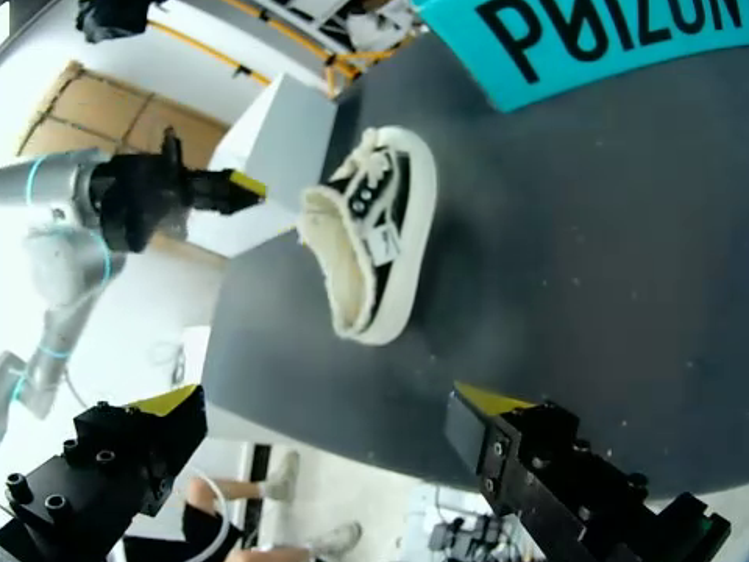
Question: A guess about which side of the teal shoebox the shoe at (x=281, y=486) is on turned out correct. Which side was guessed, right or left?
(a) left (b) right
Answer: a

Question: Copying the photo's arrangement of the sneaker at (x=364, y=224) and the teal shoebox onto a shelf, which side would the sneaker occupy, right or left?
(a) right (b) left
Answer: b

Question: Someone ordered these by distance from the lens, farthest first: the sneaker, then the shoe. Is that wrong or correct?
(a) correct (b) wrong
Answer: b

